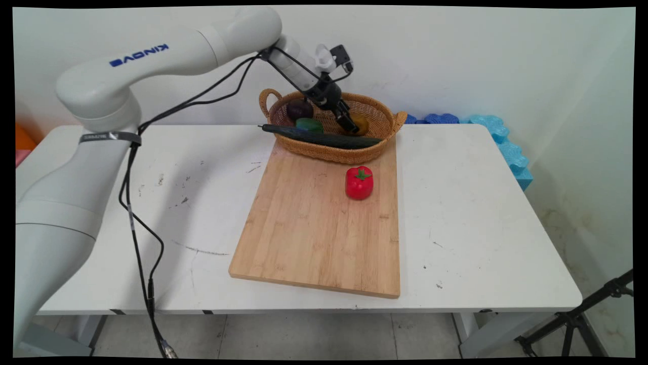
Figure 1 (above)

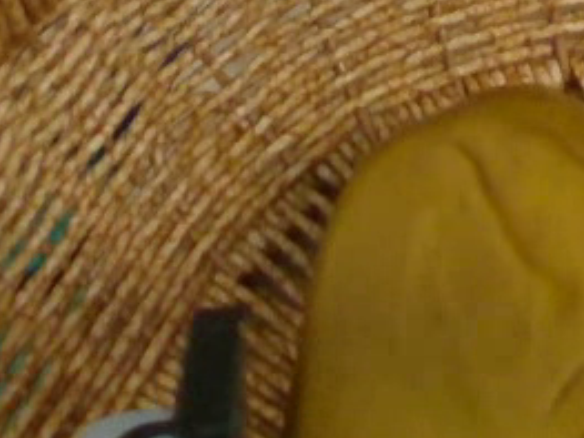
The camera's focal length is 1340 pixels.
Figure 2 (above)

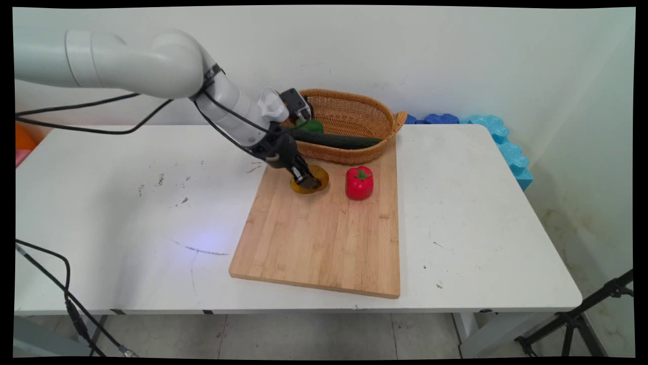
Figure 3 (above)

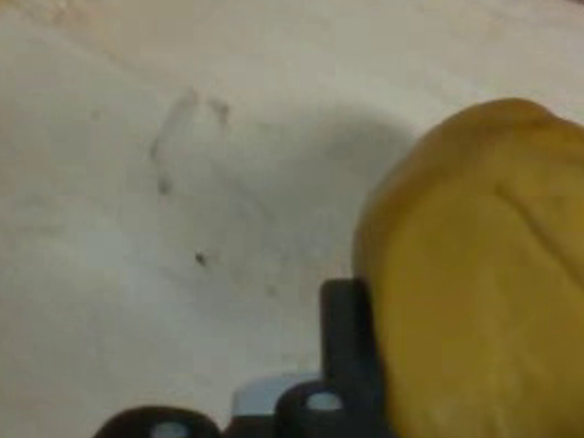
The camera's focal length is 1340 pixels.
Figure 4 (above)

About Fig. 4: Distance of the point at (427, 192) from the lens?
18.4 cm
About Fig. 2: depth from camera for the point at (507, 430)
18.1 cm
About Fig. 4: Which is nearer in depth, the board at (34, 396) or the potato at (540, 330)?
the potato
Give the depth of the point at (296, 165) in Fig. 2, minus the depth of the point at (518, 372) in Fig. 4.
8.6 cm
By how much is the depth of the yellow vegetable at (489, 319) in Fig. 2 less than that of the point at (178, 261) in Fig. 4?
7.2 cm
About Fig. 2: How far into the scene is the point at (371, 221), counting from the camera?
19.5 cm
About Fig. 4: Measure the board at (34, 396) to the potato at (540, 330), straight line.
11.8 cm
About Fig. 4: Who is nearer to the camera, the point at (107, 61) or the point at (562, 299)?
the point at (562, 299)
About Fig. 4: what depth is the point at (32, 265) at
25.8 cm
